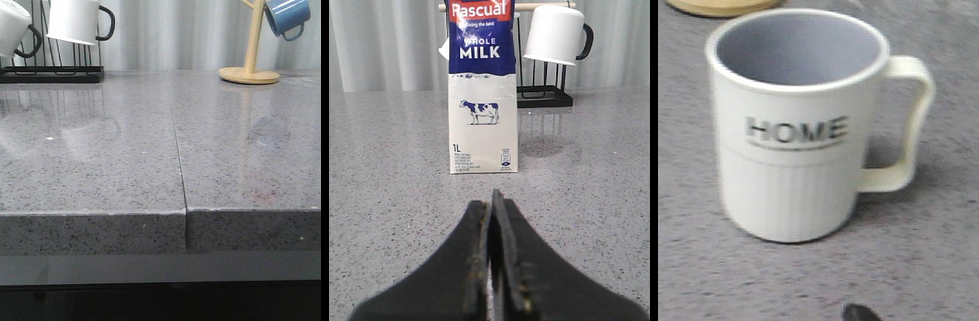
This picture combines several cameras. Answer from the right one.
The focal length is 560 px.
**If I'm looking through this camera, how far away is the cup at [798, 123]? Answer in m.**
Approximately 0.243 m.

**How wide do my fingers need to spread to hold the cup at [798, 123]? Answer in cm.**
Roughly 10.7 cm.

